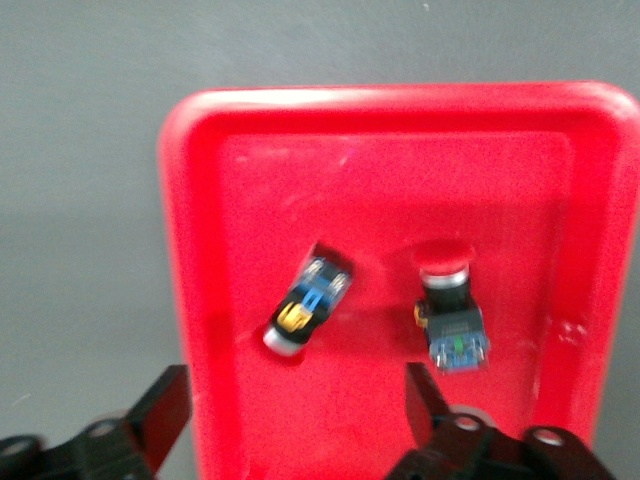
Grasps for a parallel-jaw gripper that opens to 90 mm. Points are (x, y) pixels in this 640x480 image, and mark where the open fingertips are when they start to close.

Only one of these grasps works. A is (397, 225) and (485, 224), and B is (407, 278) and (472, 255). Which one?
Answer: B

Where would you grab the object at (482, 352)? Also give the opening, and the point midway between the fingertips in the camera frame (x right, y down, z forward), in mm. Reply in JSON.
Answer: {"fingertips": [[397, 315], [488, 292]], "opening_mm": 60, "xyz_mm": [78, 39, 254]}

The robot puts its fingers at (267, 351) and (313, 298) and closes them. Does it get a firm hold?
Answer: No

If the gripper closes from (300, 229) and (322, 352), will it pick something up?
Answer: Yes

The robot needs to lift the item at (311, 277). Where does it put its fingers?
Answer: [[275, 275], [339, 317]]

